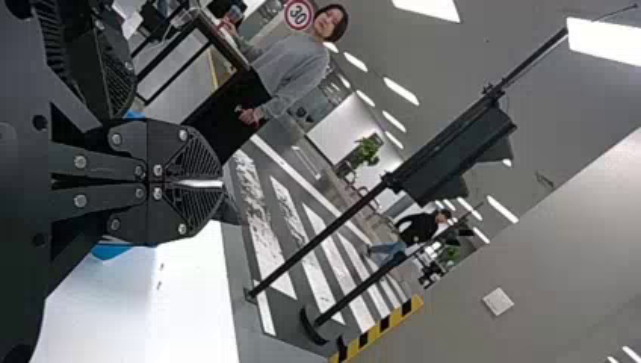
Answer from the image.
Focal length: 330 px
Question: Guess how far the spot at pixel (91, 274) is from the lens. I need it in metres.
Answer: 0.38 metres

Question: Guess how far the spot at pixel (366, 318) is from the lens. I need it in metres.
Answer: 3.83 metres

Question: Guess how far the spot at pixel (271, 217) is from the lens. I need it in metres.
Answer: 3.48 metres

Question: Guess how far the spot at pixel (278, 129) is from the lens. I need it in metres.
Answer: 7.38 metres

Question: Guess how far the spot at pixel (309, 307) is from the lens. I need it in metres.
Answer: 2.65 metres

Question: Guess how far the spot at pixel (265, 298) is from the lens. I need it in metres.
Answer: 2.24 metres

